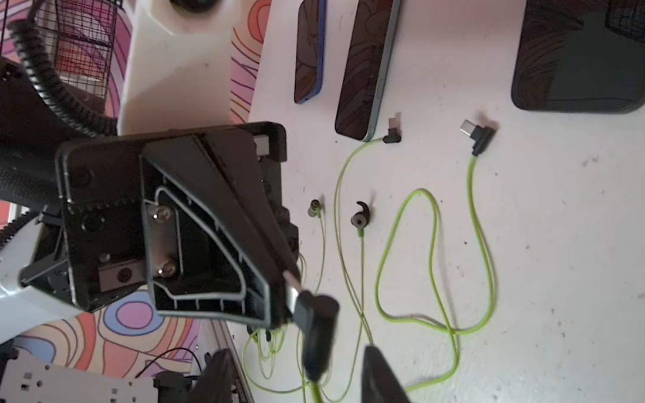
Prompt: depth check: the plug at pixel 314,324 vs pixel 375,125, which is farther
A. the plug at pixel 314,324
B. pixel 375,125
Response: B

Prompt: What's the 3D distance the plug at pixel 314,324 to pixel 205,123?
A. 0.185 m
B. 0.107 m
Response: B

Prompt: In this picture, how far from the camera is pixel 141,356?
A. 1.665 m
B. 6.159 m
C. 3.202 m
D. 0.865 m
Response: D

